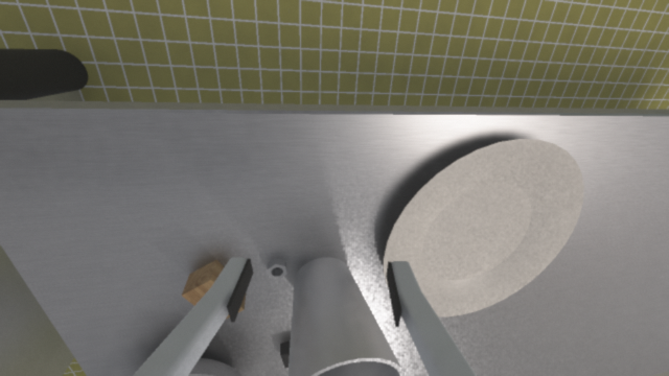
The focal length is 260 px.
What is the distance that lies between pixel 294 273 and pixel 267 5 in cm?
67.2

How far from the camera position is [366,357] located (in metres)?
0.156

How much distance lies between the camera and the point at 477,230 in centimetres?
26.6

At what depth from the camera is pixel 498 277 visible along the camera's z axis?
30.1 cm

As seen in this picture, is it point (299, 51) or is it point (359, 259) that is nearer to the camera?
point (359, 259)

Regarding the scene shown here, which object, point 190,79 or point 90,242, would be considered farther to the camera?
point 190,79

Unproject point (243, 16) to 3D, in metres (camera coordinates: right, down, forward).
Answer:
(-0.224, -0.421, 0.645)

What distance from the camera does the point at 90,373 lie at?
254 millimetres

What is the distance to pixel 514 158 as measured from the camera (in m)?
0.223

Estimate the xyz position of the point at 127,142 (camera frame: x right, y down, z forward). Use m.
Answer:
(-0.134, -0.029, 0.170)

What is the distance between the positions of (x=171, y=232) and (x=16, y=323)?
555 millimetres

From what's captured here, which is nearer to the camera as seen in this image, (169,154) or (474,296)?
(169,154)

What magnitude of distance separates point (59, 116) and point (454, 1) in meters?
0.887

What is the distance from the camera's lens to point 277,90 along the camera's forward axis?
0.736 m

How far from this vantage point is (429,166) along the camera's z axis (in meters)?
0.225

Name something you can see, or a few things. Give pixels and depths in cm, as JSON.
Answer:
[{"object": "cup", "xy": [336, 326], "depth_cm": 17.5}, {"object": "plate", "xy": [488, 224], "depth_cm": 26.5}]

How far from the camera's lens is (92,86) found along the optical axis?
64.8 cm

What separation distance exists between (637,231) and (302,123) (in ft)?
1.441
